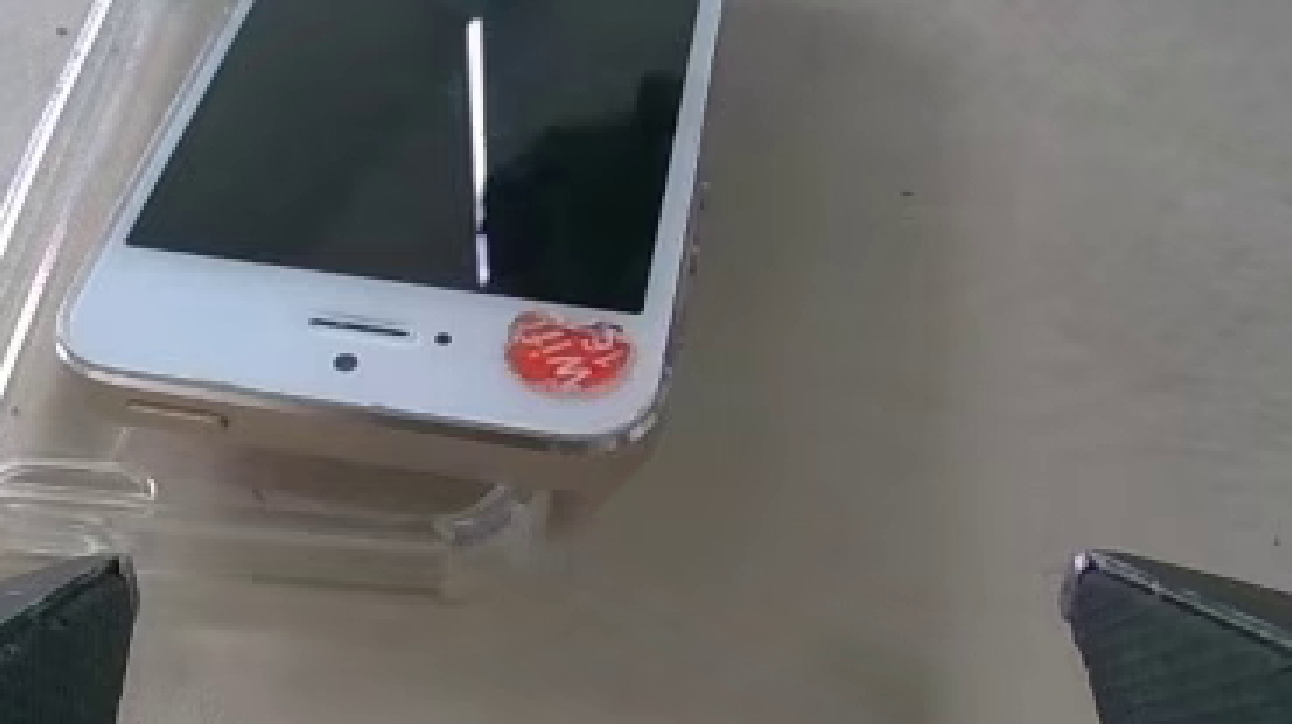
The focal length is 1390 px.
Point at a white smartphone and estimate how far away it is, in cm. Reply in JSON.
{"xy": [316, 316], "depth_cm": 12.4}
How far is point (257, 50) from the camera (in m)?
0.149
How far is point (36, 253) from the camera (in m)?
0.155
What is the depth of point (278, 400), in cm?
11.9
